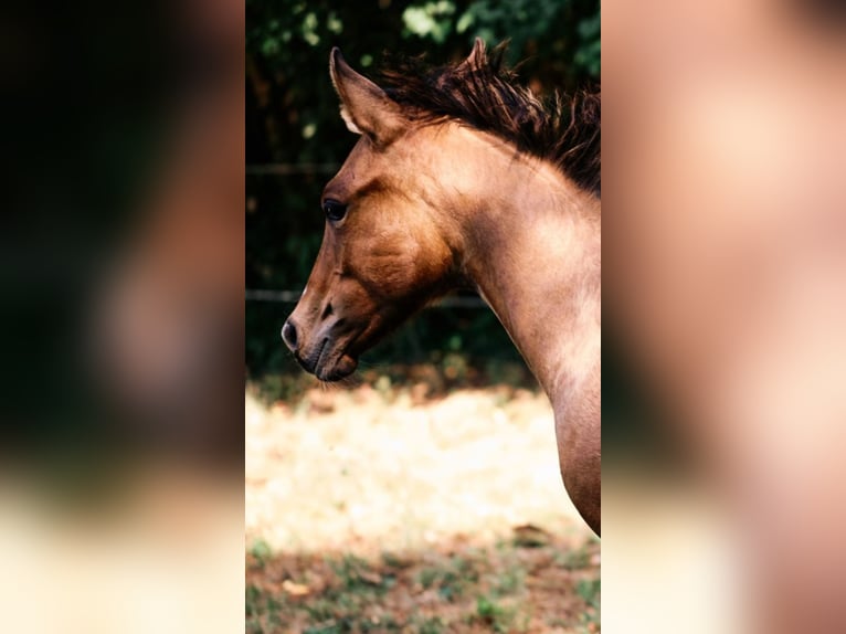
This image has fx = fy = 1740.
Estimate depth: the horse near x=467, y=231. In meters, please. Answer: 2.78
